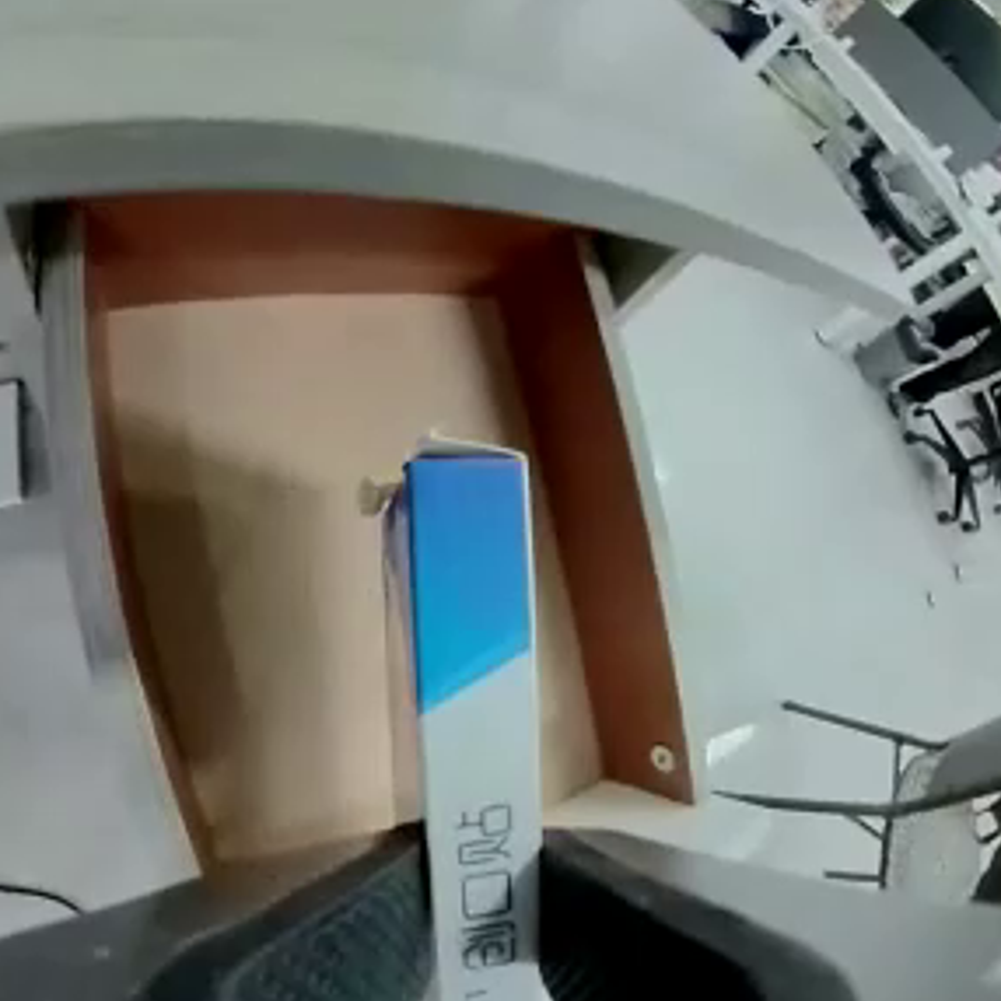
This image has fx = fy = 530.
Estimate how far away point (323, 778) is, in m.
0.201
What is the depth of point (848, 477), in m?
1.636
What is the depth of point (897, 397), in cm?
206.8
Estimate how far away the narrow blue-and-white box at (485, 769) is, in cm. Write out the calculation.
Physical span ~ 2.0 cm
Edges: (422, 773), (537, 767)
Apparent span = sqrt((537 - 422)**2 + (773 - 767)**2) = 115 px
Distance from the camera = focal length * physical span / apparent span = 530 * 2.0 / 115 = 9.2 cm
